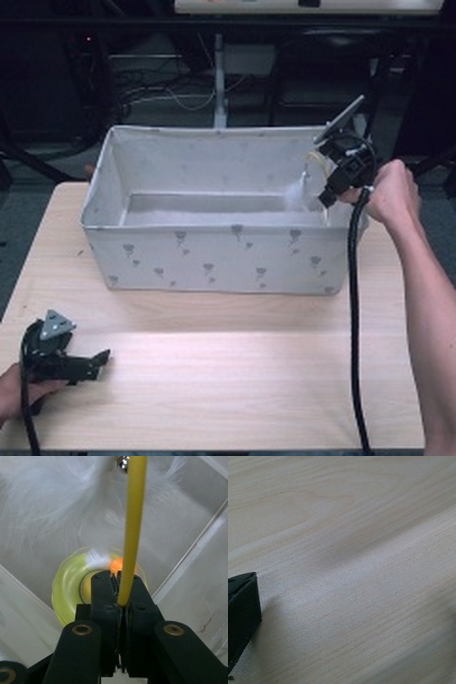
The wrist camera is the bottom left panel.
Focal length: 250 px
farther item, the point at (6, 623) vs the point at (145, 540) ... The point at (145, 540).
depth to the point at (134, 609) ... 8.1 centimetres.
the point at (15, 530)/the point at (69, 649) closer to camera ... The point at (69, 649).
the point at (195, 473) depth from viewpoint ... 31.8 centimetres.
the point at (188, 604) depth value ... 22.2 centimetres.
